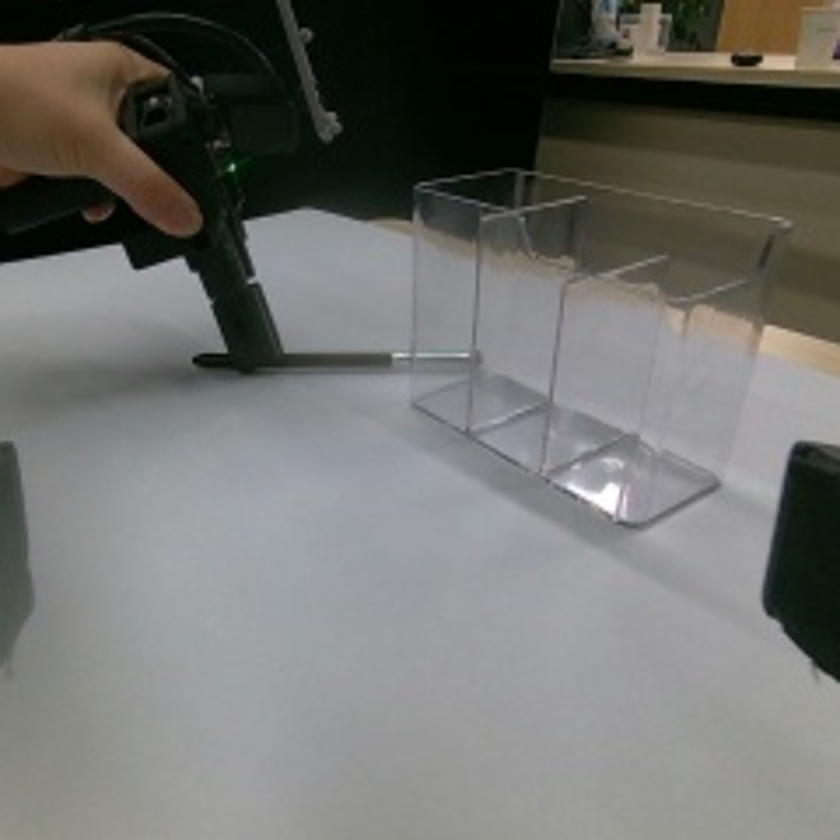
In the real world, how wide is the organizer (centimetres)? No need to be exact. 13
